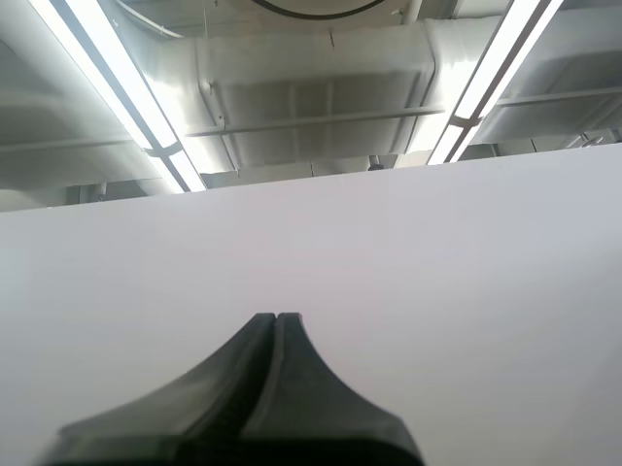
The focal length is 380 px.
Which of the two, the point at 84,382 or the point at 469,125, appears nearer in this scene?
the point at 84,382

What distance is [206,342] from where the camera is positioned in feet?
1.893

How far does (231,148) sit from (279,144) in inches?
13.35

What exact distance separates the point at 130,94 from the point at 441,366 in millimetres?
1970

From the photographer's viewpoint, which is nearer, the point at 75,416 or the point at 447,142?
the point at 75,416

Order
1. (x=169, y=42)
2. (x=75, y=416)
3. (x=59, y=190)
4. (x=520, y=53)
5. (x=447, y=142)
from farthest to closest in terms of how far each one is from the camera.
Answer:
(x=59, y=190) → (x=447, y=142) → (x=169, y=42) → (x=520, y=53) → (x=75, y=416)

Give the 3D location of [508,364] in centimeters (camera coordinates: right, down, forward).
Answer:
(28.6, 19.9, 56.2)

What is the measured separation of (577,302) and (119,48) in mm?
1902

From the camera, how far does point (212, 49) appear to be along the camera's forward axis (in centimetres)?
212.5

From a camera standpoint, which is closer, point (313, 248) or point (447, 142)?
point (313, 248)

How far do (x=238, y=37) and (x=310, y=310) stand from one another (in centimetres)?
203.3

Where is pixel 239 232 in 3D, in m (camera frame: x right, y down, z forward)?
(-0.132, 0.001, 0.638)

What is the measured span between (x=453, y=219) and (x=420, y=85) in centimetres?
182.9

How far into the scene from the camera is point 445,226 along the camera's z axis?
2.099 feet

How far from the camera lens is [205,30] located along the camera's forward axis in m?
2.213

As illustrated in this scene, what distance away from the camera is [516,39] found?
1.713 meters

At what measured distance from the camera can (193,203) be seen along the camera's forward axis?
25.78 inches

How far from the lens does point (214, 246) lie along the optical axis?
2.061 feet

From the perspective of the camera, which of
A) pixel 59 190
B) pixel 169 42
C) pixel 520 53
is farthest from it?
pixel 59 190

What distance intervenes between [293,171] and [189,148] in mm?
1080

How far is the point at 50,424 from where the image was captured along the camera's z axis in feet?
1.746

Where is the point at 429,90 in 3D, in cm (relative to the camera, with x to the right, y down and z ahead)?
(66.8, -85.2, 226.6)

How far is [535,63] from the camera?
6.879 feet
